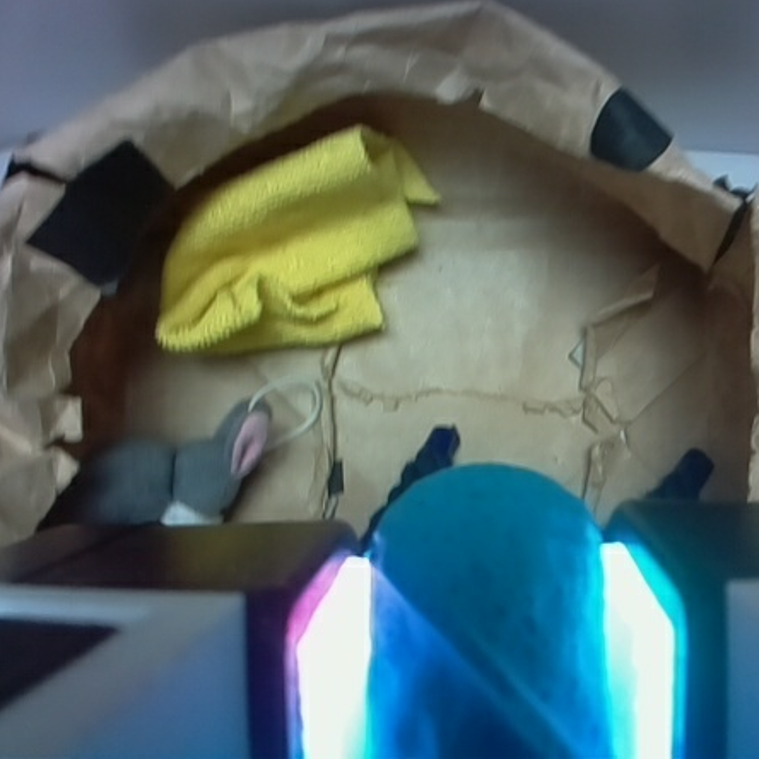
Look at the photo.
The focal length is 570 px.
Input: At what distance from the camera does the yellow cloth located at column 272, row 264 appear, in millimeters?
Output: Seen from the camera, the yellow cloth located at column 272, row 264 lies at a depth of 212 mm.
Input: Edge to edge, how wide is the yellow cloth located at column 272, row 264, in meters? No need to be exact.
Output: The physical width of the yellow cloth located at column 272, row 264 comes out to 0.07 m.
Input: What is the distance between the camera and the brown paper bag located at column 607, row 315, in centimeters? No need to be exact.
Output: The brown paper bag located at column 607, row 315 is at a depth of 24 cm.
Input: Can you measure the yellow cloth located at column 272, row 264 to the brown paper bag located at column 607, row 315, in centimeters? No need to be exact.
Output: In the real scene, the yellow cloth located at column 272, row 264 and the brown paper bag located at column 607, row 315 are separated by 14 cm, point to point.
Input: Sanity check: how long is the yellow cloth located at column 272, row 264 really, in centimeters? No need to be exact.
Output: The actual length of the yellow cloth located at column 272, row 264 is close to 11 cm.
